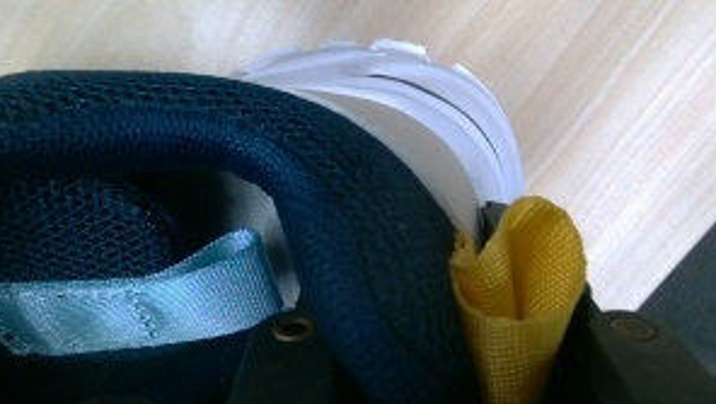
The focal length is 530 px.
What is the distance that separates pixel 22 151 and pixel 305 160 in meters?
0.040

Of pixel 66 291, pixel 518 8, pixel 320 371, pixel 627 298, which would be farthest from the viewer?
pixel 627 298

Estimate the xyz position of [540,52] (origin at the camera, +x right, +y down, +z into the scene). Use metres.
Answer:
(0.077, -0.063, 0.219)

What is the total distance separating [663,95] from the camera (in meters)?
0.223

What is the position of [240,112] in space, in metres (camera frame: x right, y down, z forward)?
(-0.017, -0.013, 0.077)

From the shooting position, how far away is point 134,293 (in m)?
0.092

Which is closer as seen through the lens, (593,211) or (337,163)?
(337,163)

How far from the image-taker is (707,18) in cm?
21.5

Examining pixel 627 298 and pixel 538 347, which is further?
pixel 627 298

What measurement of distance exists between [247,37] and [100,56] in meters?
0.061

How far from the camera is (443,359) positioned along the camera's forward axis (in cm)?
6.9

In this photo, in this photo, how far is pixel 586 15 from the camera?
216 millimetres

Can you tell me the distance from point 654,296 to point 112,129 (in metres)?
0.366

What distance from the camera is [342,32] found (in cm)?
21.9

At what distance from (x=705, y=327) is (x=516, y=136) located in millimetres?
231

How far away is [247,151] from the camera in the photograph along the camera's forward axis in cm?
7.6

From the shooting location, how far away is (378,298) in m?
0.069
